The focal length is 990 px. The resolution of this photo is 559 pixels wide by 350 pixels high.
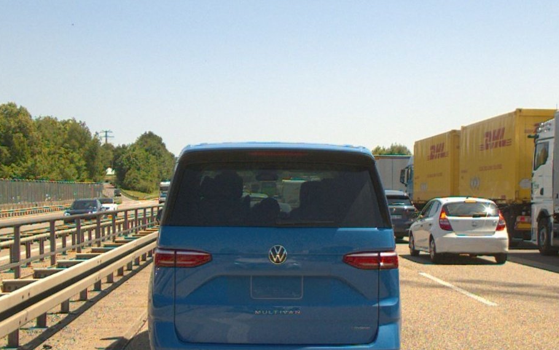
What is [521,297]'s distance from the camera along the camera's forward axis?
15244mm

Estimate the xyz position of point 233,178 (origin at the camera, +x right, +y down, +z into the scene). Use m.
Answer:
(-0.33, 0.02, 7.13)

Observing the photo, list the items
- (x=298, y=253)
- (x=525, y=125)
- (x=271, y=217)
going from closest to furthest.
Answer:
(x=298, y=253), (x=271, y=217), (x=525, y=125)

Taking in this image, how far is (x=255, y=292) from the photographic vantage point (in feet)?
23.1

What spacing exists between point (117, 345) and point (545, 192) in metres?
19.5

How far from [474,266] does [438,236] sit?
1.52 m

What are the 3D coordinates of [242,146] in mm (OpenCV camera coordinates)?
(-259, -191, 7077)

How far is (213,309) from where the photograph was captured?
692 cm

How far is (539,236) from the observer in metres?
27.2

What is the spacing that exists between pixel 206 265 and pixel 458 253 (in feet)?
56.0

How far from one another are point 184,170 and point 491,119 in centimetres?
2725

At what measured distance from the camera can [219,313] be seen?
22.7 feet

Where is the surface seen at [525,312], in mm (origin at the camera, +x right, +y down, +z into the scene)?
(3275, 1740, 13214)

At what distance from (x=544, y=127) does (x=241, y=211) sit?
71.0ft

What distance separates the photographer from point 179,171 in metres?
7.18

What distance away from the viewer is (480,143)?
34.5 metres

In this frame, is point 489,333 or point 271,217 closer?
point 271,217

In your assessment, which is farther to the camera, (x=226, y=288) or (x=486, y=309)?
(x=486, y=309)

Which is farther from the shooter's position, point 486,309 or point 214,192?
point 486,309

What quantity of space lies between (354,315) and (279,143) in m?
1.36

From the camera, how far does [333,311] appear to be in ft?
22.7

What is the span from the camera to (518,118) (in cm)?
3040

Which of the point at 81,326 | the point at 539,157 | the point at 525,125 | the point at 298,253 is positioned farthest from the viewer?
the point at 525,125
